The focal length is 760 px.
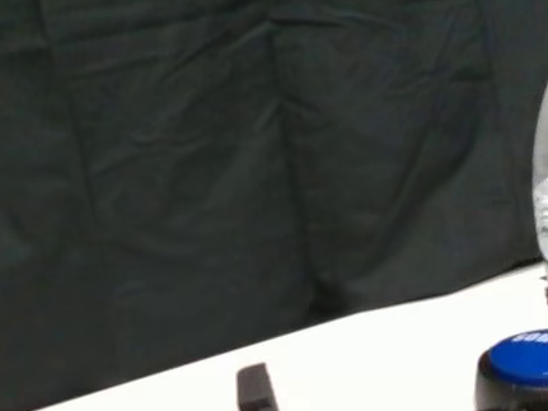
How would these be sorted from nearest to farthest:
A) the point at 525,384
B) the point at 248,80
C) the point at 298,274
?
1. the point at 525,384
2. the point at 248,80
3. the point at 298,274

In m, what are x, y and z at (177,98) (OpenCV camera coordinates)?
(-0.072, -0.079, 0.563)

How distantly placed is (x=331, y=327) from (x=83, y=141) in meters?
0.25

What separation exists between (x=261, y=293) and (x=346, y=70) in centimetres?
19.2

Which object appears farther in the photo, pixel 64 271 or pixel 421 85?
pixel 421 85

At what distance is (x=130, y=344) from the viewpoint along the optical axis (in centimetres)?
58.8

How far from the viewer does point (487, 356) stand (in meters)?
0.43

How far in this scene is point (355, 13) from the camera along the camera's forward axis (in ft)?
1.98

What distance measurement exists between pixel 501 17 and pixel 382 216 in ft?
0.62

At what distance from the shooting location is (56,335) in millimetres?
564

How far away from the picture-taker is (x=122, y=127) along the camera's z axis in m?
0.55

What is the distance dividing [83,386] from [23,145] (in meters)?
0.19

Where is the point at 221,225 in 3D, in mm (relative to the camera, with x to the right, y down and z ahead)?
(-41, 16, 600)

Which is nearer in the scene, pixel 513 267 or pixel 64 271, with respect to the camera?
pixel 64 271

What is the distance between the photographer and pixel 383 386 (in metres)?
0.50

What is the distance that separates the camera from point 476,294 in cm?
63.6

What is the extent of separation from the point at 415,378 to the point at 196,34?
0.943ft

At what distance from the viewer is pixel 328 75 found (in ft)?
2.00

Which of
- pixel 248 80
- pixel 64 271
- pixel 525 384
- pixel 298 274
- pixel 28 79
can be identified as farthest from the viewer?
pixel 298 274

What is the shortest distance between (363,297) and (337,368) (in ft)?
0.39

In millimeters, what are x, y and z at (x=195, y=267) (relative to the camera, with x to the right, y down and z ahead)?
(-62, 49, 596)

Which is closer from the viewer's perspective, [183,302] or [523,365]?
[523,365]

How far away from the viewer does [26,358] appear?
559mm
